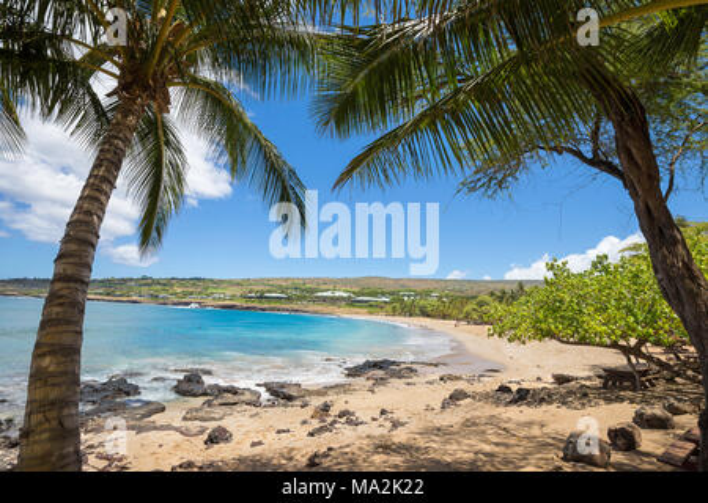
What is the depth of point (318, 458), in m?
4.449
